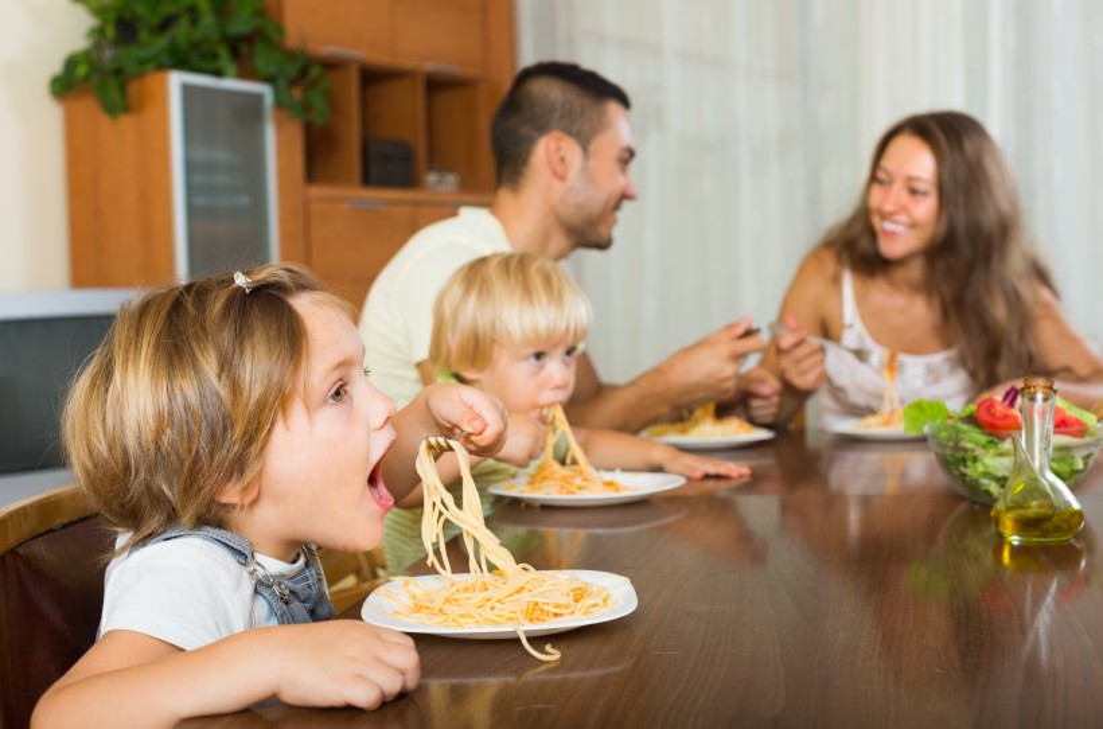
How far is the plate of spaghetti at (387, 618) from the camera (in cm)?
110.1
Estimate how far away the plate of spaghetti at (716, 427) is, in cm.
260.0
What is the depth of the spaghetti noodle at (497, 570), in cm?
112.8
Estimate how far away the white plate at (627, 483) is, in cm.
185.9
